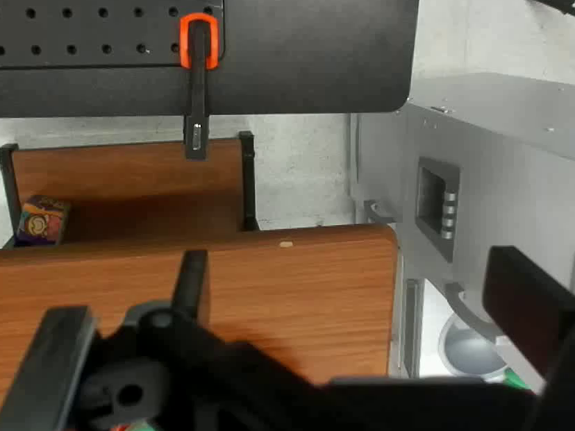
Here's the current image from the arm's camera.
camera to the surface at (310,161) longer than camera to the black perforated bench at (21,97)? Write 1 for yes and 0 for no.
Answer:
1
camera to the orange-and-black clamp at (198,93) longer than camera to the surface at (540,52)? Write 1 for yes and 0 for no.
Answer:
0
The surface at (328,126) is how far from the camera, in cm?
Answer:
Approximately 117.4 centimeters.
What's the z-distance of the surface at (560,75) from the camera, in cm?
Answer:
The surface at (560,75) sits about 120.3 centimeters away.
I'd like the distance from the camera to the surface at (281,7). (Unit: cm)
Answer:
Somewhere near 39.1 centimeters.
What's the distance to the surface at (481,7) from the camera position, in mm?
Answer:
1126 millimeters or so.
